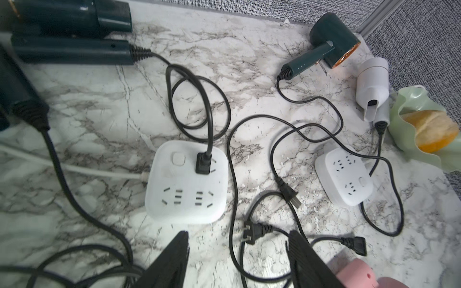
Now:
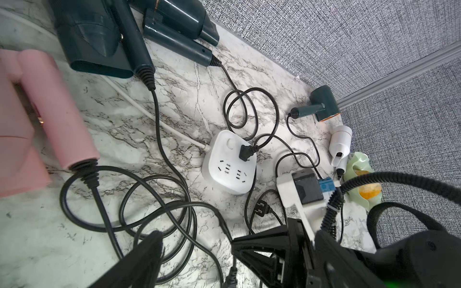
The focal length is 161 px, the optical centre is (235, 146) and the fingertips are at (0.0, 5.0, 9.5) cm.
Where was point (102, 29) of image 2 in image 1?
out of view
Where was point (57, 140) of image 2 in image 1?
out of view
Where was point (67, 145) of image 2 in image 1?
out of view
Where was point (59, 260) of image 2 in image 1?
out of view
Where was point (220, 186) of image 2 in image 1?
[178, 221]
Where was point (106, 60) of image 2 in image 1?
out of view
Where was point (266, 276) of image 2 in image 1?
out of view
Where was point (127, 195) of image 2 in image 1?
out of view
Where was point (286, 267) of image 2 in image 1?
out of view
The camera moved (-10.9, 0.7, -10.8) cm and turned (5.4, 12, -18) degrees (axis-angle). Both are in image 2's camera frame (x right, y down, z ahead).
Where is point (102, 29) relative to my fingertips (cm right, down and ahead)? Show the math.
In image 1: out of view, so can't triangulate
Depth ≈ 19.6 cm
Right of the camera ≈ -16.2 cm
Down from the camera ≈ -13.4 cm
Offset = (right, down, depth) − fingertips = (-16.2, -13.4, 19.6) − (0.0, 5.0, 9.5) = (-16.2, -18.4, 10.1) cm
Would closing now pinch that exact spot? no
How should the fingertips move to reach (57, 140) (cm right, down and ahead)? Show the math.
In image 1: out of view, so can't triangulate
Depth ≈ 16.4 cm
Right of the camera = (x − centre x) × depth ÷ focal length = (57 − 235) × 16.4 ÷ 161 = -18.1 cm
Down from the camera = (y − centre y) × depth ÷ focal length = (140 − 146) × 16.4 ÷ 161 = -0.6 cm
Offset = (right, down, depth) − fingertips = (-18.1, -0.6, 16.4) − (0.0, 5.0, 9.5) = (-18.1, -5.6, 6.9) cm
Would closing now pinch that exact spot? no
